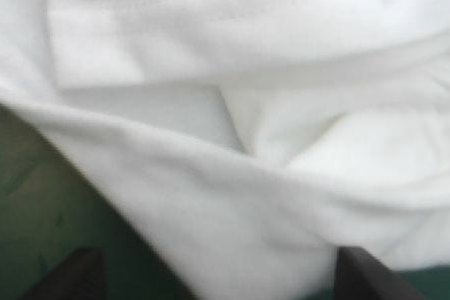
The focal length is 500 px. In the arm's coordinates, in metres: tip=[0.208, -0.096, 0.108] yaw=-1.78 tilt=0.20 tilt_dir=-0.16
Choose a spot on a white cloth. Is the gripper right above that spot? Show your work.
White cloth: pixel (277, 100)
Where the gripper would land: (224, 268)
Error right in the picture ≈ 0.015 m
Error up in the picture ≈ 0.042 m
Picture right, in the arm's axes = (cos(yaw), sin(yaw)) = (cos(-1.78), sin(-1.78)) = (-0.208, -0.978)
Picture up, in the arm's axes = (-sin(yaw), cos(yaw)) = (0.978, -0.208)
Move = error right × picture right + error up × picture up = 0.015 × (-0.208, -0.978) + 0.042 × (0.978, -0.208) = (0.038, -0.023) m
Goal = tip + move = (0.208, -0.096) + (0.038, -0.023) = (0.246, -0.119) m
Distance to move = √(0.038² + (-0.023)²) = 0.044 m
Lined up (within 0.02 m)? 0.044 ≥ 0.02, so no
